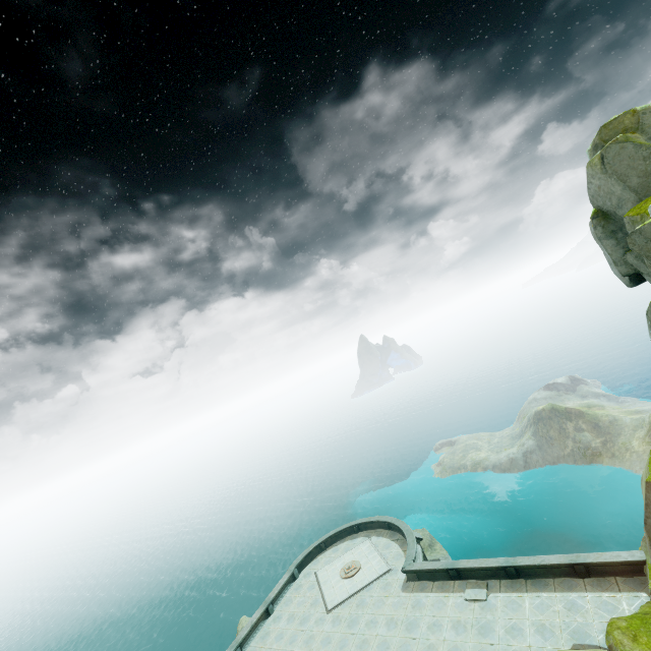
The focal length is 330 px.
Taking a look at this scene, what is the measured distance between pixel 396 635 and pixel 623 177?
2633cm

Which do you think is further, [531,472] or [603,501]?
[531,472]

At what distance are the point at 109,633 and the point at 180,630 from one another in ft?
92.0

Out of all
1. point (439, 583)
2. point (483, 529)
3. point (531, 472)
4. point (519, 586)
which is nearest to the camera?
point (519, 586)

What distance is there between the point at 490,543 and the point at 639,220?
157 ft

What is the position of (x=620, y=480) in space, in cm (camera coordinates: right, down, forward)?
(3637, 1909, 4006)

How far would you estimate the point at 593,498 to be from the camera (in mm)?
40906

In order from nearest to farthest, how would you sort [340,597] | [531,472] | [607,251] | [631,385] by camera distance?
[607,251] → [340,597] → [531,472] → [631,385]

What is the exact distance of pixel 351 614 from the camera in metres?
23.0

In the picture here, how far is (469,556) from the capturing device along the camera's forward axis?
142ft

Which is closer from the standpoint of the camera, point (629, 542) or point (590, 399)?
point (629, 542)

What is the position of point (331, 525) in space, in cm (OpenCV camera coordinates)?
(120, 4298, 7000)

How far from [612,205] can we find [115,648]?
9874 centimetres

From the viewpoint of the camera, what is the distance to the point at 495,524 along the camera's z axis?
45.3m

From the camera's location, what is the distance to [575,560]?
18422 mm

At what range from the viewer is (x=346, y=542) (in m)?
32.1

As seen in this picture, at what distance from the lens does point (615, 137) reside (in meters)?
11.7

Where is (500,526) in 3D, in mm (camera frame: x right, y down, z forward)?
(24258, 27773, 45000)

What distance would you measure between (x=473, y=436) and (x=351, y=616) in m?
51.6

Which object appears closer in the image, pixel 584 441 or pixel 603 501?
pixel 603 501

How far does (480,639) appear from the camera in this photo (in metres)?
17.5

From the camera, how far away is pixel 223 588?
7194cm

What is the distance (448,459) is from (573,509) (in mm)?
21852
